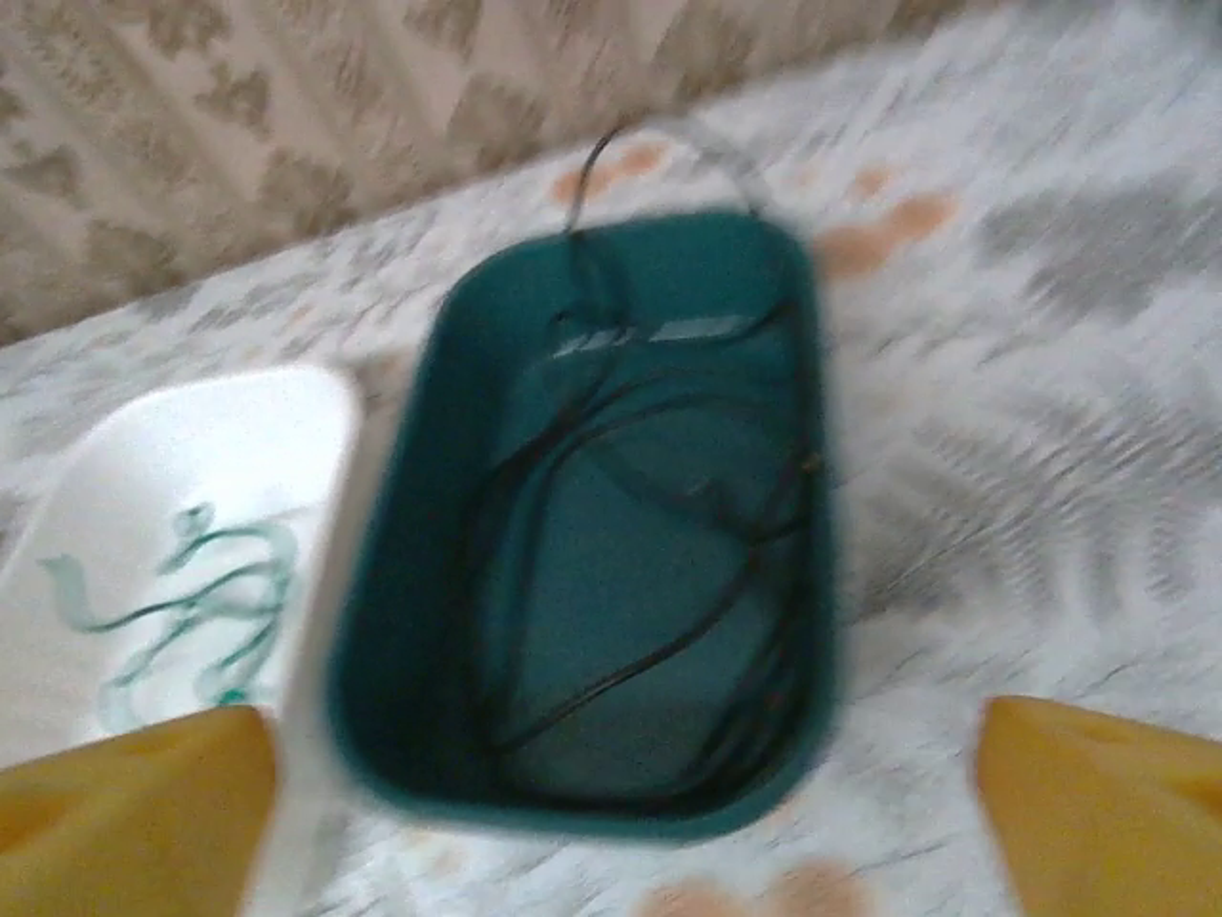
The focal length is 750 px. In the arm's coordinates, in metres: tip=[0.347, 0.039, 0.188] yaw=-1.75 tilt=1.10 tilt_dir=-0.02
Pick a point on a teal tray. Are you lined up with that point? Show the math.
Teal tray: pixel (625, 574)
Spot straight below the gripper: (793, 893)
Offset right in the image ≈ -0.050 m
Offset up in the image ≈ 0.115 m
Image right, in the arm's axes = (cos(yaw), sin(yaw)) = (cos(-1.75), sin(-1.75)) = (-0.178, -0.984)
Image up, in the arm's axes = (-sin(yaw), cos(yaw)) = (0.984, -0.178)
Move = offset right * image right + offset up * image up = -0.050 * (-0.178, -0.984) + 0.115 * (0.984, -0.178) = (0.122, 0.029) m
Goal = tip + move = (0.347, 0.039) + (0.122, 0.029) = (0.469, 0.068) m
Length of the move = sqrt(0.122^2 + 0.029^2) = 0.125 m
Lined up (within 0.02 m)? 0.125 >= 0.02, so no
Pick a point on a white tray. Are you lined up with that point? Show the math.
White tray: pixel (256, 447)
Spot straight below the gripper: (793, 893)
Offset right in the image ≈ -0.234 m
Offset up in the image ≈ 0.203 m
Image right, in the arm's axes = (cos(yaw), sin(yaw)) = (cos(-1.75), sin(-1.75)) = (-0.178, -0.984)
Image up, in the arm's axes = (-sin(yaw), cos(yaw)) = (0.984, -0.178)
Move = offset right * image right + offset up * image up = -0.234 * (-0.178, -0.984) + 0.203 * (0.984, -0.178) = (0.241, 0.194) m
Goal = tip + move = (0.347, 0.039) + (0.241, 0.194) = (0.588, 0.233) m
Length of the move = sqrt(0.241^2 + 0.194^2) = 0.309 m
Lined up (within 0.02 m)? 0.309 >= 0.02, so no
